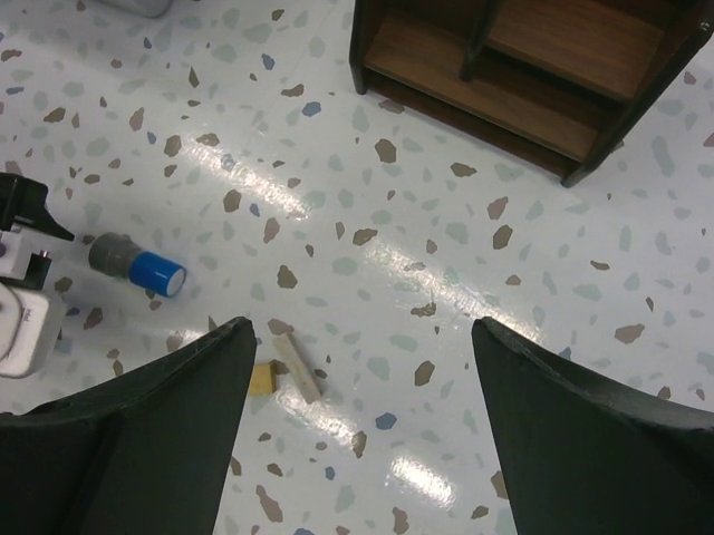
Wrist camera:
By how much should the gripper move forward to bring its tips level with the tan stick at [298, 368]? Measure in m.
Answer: 0.069 m
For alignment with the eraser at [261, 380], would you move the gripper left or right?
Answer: Left
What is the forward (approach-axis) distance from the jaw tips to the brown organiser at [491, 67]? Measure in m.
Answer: 0.221 m
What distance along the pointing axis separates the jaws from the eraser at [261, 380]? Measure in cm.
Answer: 6.6 cm
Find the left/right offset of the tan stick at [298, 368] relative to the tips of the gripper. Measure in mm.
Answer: Left by 47 mm
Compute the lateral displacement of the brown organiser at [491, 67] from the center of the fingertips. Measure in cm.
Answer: Right by 8.8 cm
